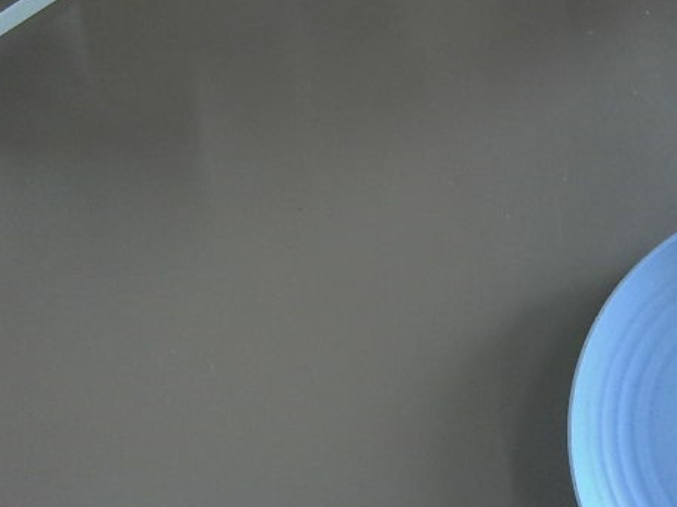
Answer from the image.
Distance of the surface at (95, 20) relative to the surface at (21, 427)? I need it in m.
0.222 metres
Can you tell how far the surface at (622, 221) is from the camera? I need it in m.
0.344 metres
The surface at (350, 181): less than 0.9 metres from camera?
Yes
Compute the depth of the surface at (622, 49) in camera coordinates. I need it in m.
0.354 metres
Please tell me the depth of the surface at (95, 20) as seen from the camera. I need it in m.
0.388 metres
